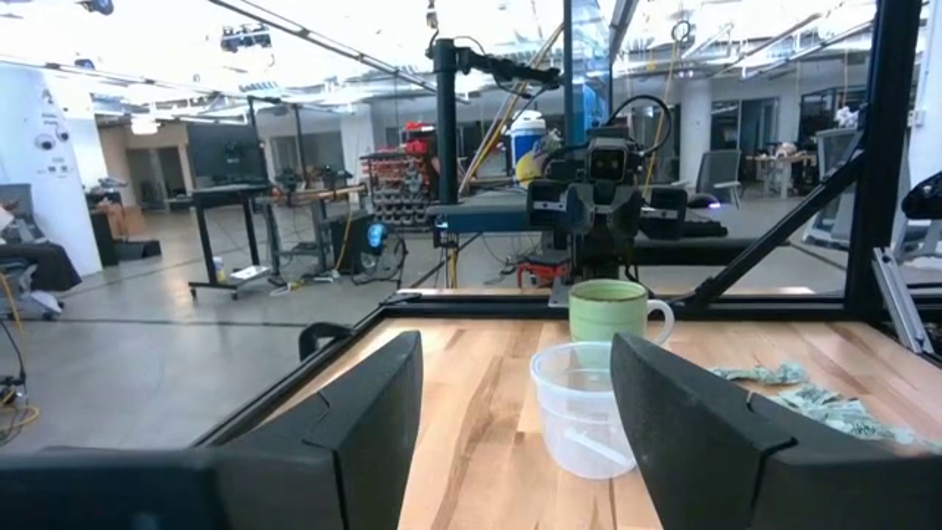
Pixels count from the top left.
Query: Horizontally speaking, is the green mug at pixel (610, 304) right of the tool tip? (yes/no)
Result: Yes
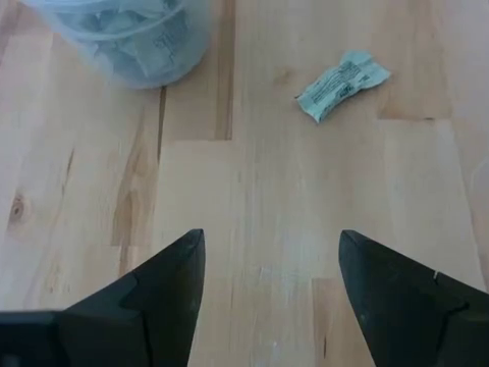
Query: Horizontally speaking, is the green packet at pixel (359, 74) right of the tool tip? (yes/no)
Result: Yes
